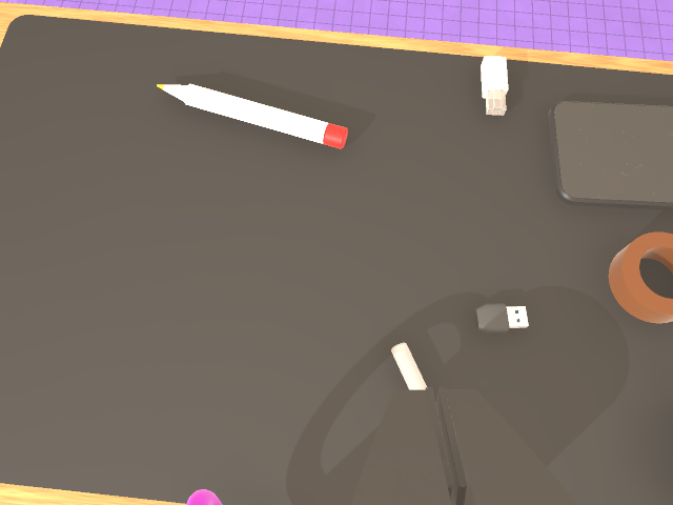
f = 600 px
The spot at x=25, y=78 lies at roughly 410 millimeters from the camera.
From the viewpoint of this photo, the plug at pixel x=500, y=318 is 344 millimeters away.
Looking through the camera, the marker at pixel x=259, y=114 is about 387 millimeters away.
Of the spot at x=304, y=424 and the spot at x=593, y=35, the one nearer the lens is the spot at x=304, y=424.
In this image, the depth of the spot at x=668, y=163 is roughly 385 millimeters.
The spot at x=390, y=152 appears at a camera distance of 394 millimeters.
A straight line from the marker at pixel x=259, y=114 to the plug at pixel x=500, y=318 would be 198 millimeters long.
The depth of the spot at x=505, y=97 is 400 millimeters.
